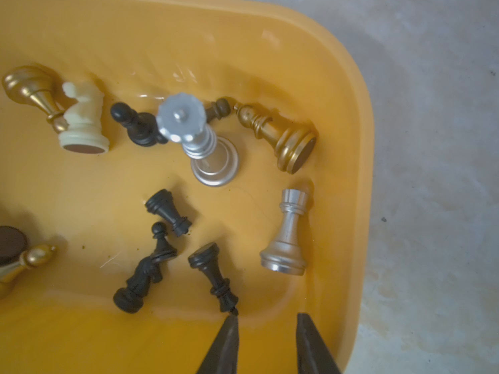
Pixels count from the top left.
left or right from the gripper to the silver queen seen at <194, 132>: Left
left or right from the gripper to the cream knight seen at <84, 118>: Left
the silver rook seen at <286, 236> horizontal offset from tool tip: 10 mm to the right
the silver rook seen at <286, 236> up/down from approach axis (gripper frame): 3 mm up
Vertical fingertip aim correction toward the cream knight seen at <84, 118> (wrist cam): Up
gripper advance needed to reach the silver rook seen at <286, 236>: 46 mm
